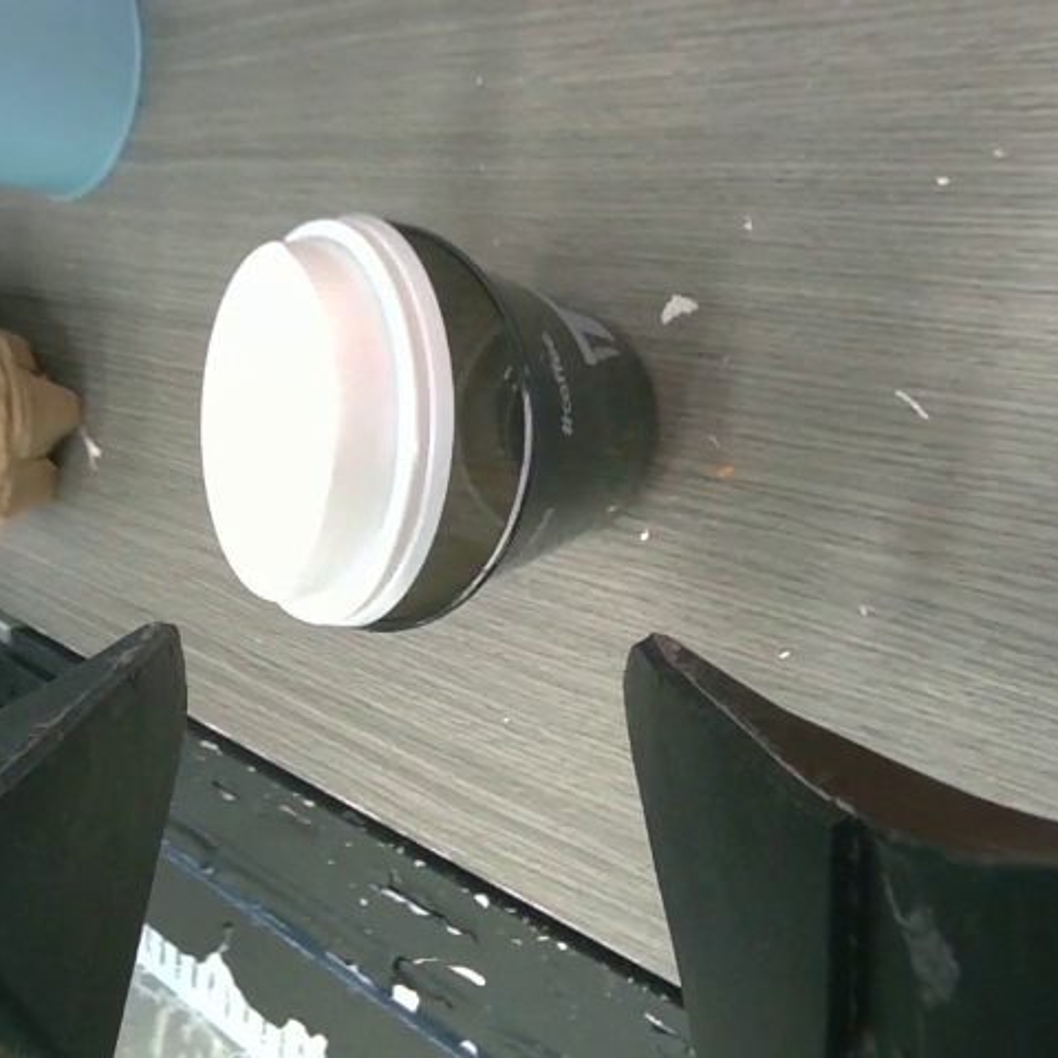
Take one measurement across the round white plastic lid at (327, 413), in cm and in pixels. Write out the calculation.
True span ≈ 8.4 cm
Opposite edges: (327, 221), (327, 624)
Span in the image = 624 - 221 = 403 px
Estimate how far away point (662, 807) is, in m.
0.13
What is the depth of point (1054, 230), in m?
0.20
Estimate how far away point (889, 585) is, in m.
0.23
